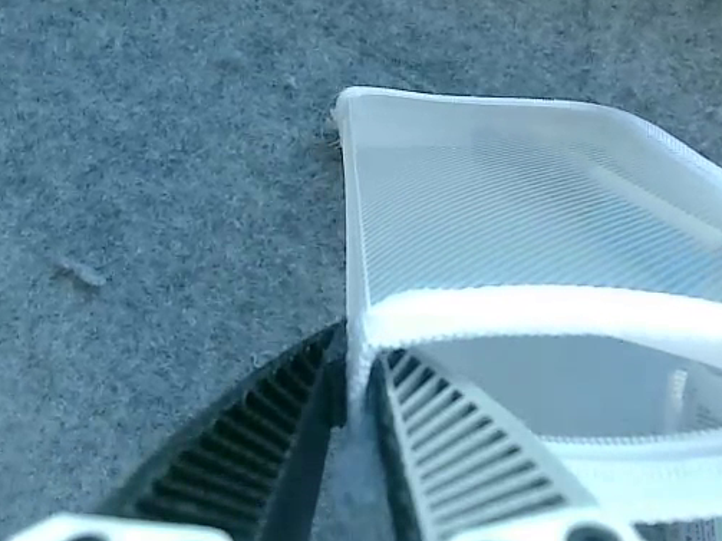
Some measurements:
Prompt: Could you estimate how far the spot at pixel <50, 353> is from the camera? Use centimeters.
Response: Somewhere near 31.1 cm.

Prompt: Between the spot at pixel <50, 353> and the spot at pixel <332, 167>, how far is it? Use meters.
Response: Looks like 0.160 m.

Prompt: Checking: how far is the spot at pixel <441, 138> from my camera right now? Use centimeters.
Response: 28.6 cm.

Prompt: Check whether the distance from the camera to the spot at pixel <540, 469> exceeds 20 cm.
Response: no

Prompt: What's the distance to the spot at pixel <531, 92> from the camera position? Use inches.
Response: Approximately 11.9 in.

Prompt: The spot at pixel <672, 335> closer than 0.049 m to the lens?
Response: no

